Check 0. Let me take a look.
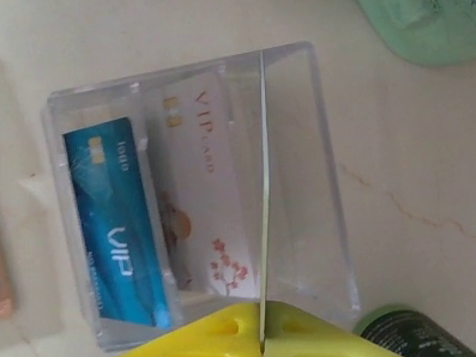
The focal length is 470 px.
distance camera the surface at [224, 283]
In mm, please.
186 mm
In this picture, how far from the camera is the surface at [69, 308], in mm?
229 mm
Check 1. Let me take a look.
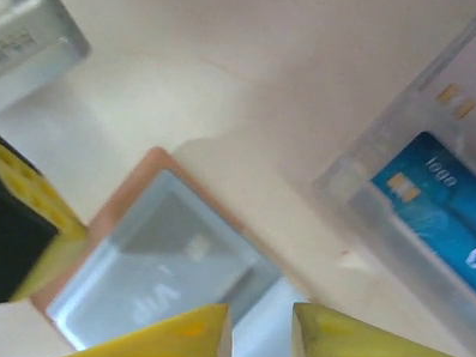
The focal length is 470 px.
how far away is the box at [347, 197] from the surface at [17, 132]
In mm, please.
174 mm
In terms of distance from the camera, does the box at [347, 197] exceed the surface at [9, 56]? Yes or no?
yes
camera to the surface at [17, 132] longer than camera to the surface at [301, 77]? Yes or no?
yes
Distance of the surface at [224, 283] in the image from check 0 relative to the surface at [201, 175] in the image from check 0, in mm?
43 mm
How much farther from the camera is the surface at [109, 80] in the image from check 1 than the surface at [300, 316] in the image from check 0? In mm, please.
155 mm
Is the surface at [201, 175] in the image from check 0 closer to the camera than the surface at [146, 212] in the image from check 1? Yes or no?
yes
